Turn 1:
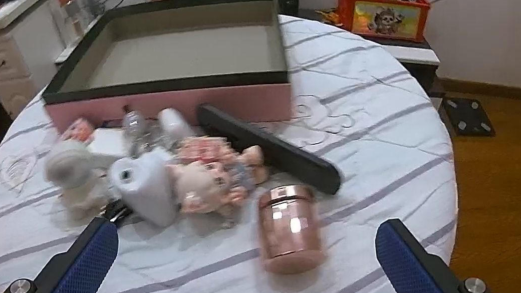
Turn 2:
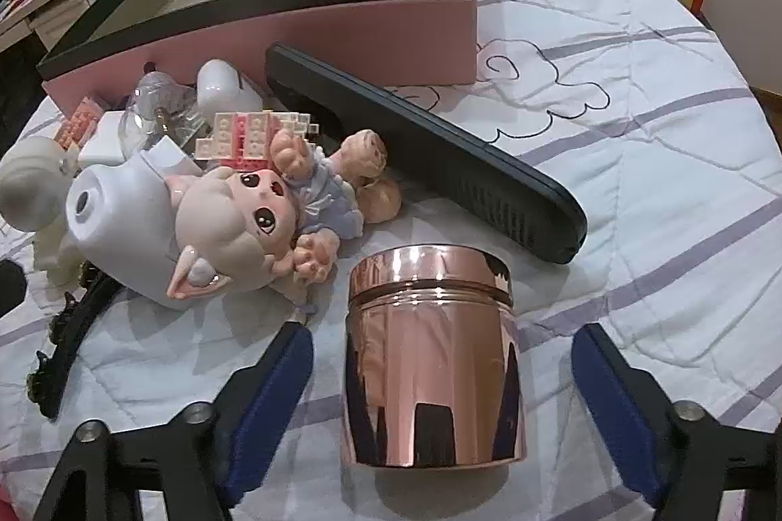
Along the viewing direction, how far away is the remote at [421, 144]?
12.7 centimeters.

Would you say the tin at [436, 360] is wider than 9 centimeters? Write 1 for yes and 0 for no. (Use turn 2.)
0

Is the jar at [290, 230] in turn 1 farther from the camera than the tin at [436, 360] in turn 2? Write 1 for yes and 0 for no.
1

